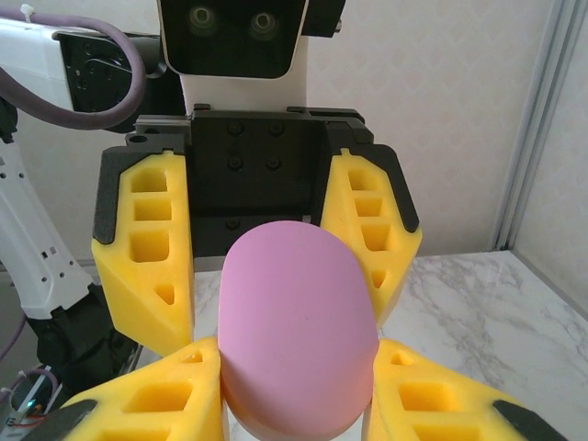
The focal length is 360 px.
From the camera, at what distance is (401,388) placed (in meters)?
0.069

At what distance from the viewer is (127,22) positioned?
1.858 feet

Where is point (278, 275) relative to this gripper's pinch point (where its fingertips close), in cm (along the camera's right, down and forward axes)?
(-0.6, -2.1, 0.4)

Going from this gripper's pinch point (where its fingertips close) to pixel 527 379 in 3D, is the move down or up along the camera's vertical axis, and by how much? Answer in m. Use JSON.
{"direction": "down", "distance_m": 0.180}

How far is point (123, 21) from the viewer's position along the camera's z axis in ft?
1.855

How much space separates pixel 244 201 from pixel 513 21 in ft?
2.228

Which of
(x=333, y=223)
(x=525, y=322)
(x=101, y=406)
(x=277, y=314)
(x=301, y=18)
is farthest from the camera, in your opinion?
(x=525, y=322)

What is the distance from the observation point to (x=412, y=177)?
0.732 meters

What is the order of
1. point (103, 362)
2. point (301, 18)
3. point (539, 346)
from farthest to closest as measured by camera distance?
point (539, 346)
point (103, 362)
point (301, 18)

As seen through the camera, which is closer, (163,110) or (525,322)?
(163,110)

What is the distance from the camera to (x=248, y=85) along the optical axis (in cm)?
14.8

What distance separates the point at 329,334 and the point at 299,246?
0.091 ft

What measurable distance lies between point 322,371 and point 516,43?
0.747 meters

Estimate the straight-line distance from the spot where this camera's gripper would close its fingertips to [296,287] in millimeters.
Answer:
18

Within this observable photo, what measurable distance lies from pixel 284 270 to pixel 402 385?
42 millimetres

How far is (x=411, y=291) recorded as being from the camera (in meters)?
0.651

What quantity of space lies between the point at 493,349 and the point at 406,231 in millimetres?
515

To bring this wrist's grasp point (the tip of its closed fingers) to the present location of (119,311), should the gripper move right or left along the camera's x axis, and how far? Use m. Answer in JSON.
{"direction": "left", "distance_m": 0.050}

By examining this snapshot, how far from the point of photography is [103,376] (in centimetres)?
47.6

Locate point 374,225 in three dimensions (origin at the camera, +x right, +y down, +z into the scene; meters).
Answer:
(0.027, 0.002, 0.122)

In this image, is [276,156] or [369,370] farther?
[276,156]

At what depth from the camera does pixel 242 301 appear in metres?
0.092

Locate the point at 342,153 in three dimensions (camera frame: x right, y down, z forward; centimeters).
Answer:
(1.8, -2.6, 14.0)

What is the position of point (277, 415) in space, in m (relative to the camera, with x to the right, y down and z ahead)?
(-0.004, 0.042, 0.076)

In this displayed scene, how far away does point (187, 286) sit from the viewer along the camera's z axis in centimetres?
9.9

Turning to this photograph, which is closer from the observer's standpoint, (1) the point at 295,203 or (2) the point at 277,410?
(2) the point at 277,410

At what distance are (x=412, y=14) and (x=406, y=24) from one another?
0.017 m
